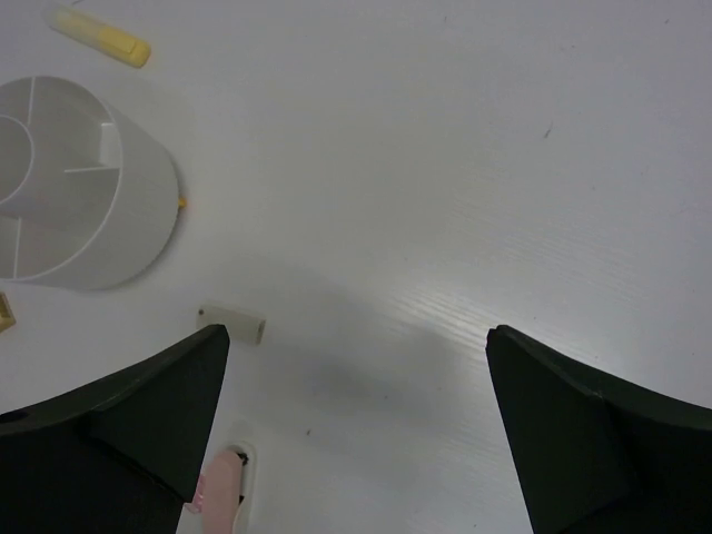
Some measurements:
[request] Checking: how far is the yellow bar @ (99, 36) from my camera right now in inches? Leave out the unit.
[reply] 15.9
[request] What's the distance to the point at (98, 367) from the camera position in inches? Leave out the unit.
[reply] 14.4
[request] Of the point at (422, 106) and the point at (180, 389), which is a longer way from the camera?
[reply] point at (422, 106)
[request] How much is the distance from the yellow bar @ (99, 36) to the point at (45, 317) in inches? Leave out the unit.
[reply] 10.4
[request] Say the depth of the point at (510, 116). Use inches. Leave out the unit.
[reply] 13.8
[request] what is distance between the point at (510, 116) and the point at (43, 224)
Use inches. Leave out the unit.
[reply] 13.9
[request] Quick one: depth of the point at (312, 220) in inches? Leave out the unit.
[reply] 14.2
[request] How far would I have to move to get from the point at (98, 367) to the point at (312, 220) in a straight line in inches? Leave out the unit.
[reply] 8.6
